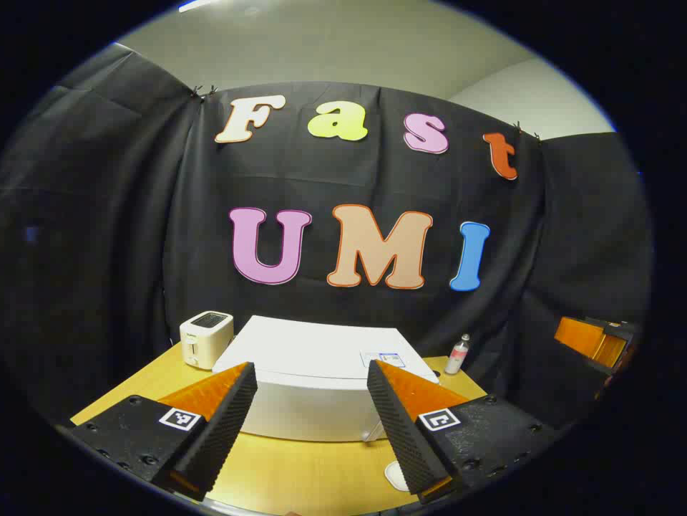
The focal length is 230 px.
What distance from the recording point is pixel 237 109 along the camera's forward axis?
716 mm

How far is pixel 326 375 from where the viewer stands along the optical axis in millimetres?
333

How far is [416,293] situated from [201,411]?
0.753 meters

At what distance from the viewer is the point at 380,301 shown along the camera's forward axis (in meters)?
0.748

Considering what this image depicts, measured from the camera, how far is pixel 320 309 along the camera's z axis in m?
0.757

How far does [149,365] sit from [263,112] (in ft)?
3.718

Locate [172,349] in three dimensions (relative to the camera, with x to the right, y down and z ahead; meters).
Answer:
(-0.577, 0.360, 0.560)

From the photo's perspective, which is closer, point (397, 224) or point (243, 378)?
point (243, 378)

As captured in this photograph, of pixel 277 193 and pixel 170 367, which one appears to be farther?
pixel 277 193

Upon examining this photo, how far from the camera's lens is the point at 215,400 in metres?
0.080

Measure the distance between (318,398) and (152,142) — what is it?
3.553 feet

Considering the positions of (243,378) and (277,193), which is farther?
(277,193)

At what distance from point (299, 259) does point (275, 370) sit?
0.474 m

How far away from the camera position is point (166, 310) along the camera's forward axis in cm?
71.3

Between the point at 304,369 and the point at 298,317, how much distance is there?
17.16 inches

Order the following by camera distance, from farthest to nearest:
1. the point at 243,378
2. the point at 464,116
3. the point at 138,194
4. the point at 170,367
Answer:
the point at 464,116
the point at 138,194
the point at 170,367
the point at 243,378

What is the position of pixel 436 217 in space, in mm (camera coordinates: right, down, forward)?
(326, -158, 735)

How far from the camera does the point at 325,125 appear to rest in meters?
0.718

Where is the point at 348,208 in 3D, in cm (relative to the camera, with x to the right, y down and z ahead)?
(1.7, -18.0, 71.5)

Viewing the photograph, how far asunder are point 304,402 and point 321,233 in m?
0.565

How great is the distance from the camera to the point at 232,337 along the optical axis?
0.677 m

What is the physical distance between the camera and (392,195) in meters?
0.740

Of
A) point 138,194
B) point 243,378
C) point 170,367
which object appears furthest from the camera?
point 138,194
